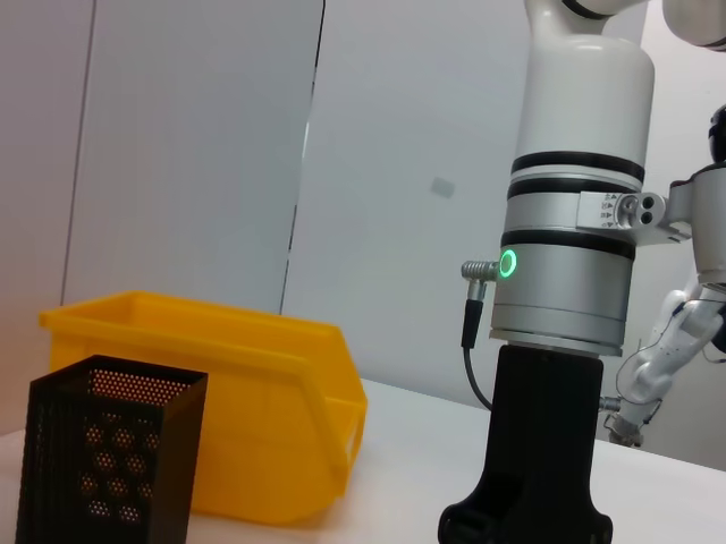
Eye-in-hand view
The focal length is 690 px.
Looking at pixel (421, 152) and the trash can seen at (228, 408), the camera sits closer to the trash can seen at (228, 408).
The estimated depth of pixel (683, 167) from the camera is 235.7 cm.
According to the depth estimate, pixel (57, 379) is 37.8 cm from the camera.
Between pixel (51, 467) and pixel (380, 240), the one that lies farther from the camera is pixel (380, 240).
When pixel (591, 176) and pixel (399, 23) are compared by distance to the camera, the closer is pixel (591, 176).
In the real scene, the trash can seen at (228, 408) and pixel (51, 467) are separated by 12.5 cm, point to point.
